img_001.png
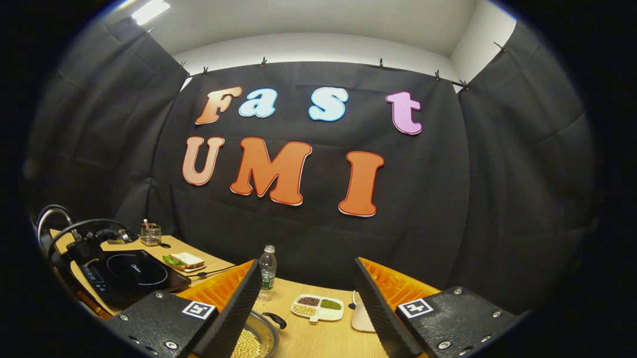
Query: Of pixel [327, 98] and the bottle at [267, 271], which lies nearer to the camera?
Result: The bottle at [267, 271].
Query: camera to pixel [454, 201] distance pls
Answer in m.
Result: 0.704 m.
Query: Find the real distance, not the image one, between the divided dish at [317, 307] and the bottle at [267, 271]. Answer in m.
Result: 0.203 m.
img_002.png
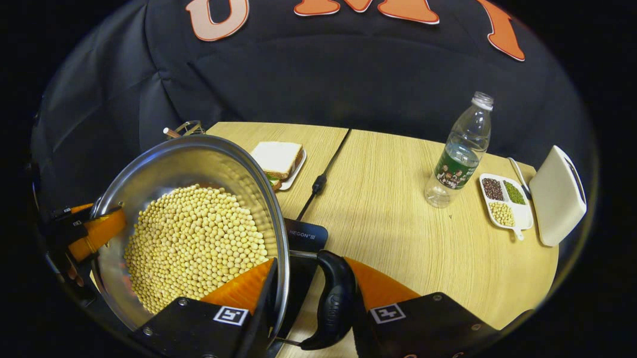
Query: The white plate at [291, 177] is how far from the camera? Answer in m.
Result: 0.381 m.
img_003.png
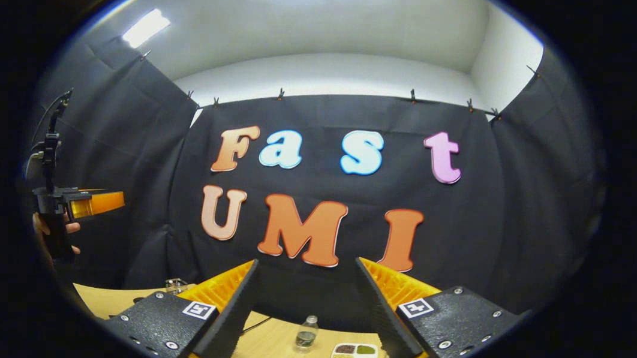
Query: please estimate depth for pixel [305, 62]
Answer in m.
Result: 2.003 m.
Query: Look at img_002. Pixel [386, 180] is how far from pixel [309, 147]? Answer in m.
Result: 0.207 m.
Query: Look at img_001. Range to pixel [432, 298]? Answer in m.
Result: 0.066 m.
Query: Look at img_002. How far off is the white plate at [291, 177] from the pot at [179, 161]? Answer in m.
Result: 0.225 m.
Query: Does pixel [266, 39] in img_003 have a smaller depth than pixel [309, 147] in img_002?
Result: Nope.
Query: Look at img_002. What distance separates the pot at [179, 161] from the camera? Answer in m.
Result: 0.189 m.
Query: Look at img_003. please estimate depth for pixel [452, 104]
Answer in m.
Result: 0.830 m.
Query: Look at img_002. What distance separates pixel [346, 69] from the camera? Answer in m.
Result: 0.429 m.
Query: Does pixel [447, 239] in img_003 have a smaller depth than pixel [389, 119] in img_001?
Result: Yep.
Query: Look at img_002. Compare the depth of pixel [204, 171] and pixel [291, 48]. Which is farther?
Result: Pixel [291, 48].
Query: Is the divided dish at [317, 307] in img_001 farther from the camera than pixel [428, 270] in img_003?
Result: Nope.
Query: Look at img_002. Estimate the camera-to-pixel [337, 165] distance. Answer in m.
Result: 0.421 m.
